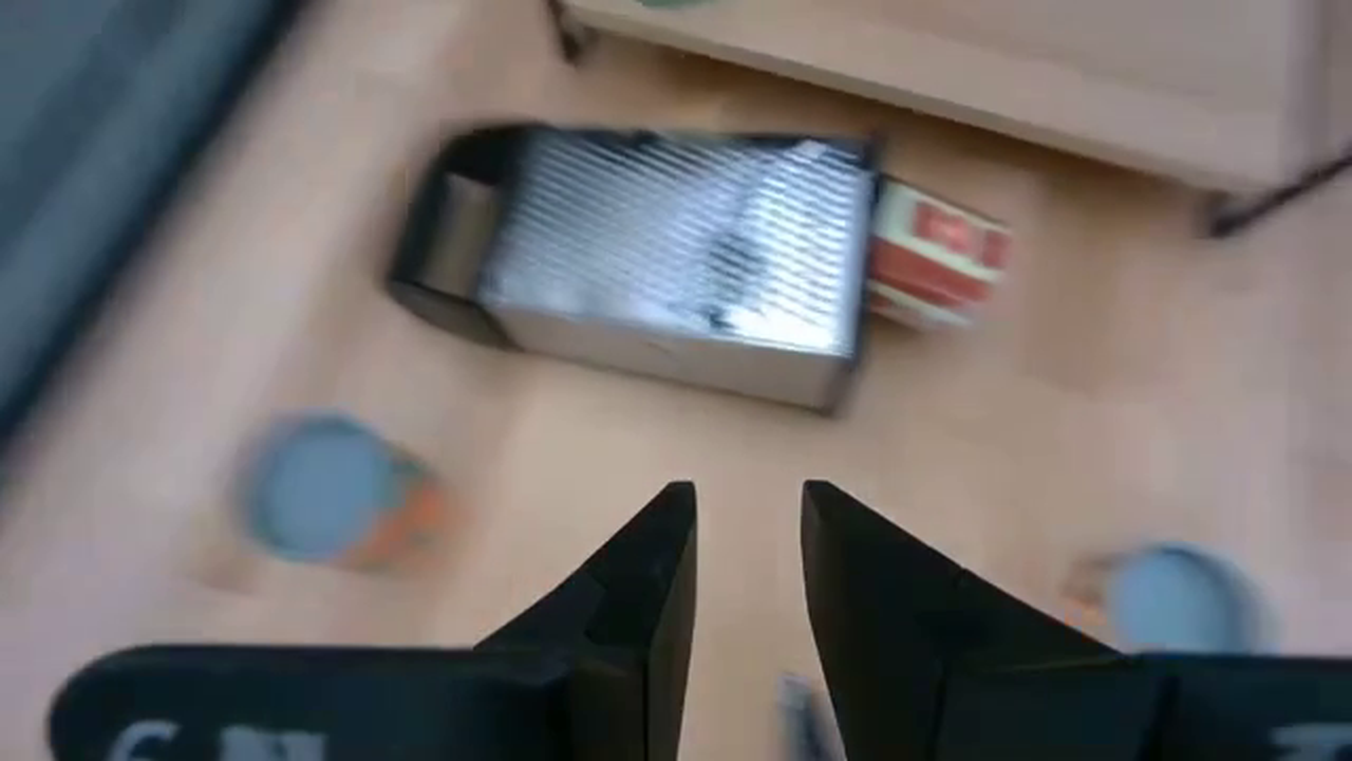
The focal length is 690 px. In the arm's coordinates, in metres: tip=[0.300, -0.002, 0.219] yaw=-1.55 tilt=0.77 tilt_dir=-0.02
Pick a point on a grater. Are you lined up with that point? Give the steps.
Grater: at (666, 265)
Spot straight below the gripper: (689, 630)
Gap right in the image: about -0.012 m
Gap up in the image: about 0.148 m
Image right, in the arm's axes = (cos(yaw), sin(yaw)) = (cos(-1.55), sin(-1.55)) = (0.021, -1.000)
Image up, in the arm's axes = (-sin(yaw), cos(yaw)) = (1.000, 0.021)
Move = gap right * image right + gap up * image up = -0.012 * (0.021, -1.000) + 0.148 * (1.000, 0.021) = (0.148, 0.015) m
Goal = tip + move = (0.300, -0.002) + (0.148, 0.015) = (0.448, 0.013) m
Distance to move = sqrt(0.148^2 + 0.015^2) = 0.149 m
Lined up (within 0.02 m)? 0.149 >= 0.02, so no
